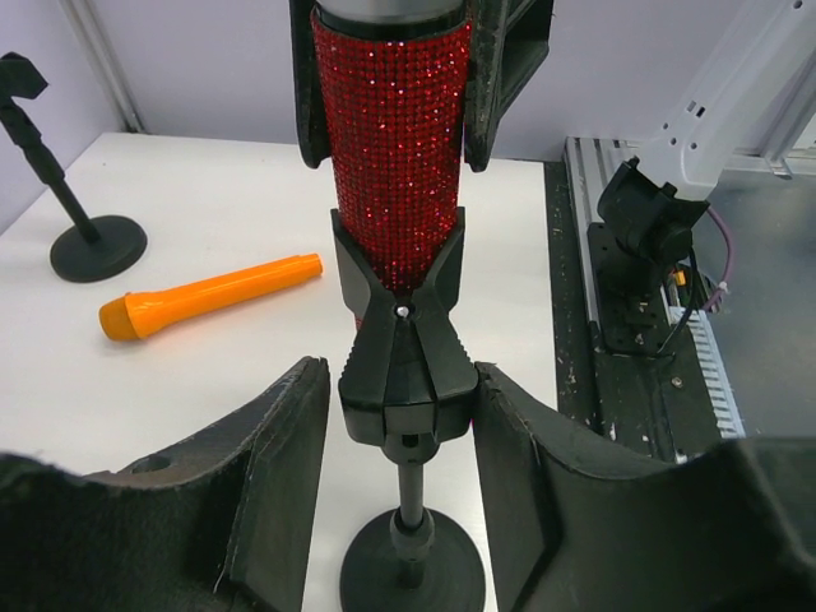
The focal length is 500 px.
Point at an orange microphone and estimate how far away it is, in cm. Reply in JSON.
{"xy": [137, 315], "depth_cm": 49.9}
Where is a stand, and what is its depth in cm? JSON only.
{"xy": [100, 247], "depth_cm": 59.8}
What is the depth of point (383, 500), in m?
0.42
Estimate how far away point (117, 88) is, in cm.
79.1
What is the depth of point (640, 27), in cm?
65.2
